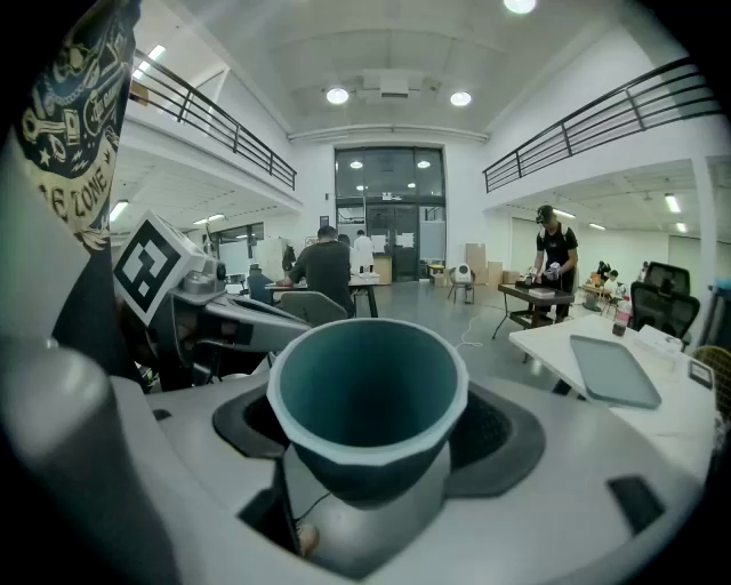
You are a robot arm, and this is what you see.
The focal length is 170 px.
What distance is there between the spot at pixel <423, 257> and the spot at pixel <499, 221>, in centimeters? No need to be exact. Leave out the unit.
291
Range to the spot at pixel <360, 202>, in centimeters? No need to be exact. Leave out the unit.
503
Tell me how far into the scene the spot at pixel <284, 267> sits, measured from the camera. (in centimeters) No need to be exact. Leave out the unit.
473
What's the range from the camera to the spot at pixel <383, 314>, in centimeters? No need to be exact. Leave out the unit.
281
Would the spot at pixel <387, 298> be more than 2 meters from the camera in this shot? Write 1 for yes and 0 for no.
1
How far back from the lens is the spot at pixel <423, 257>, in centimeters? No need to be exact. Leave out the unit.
542
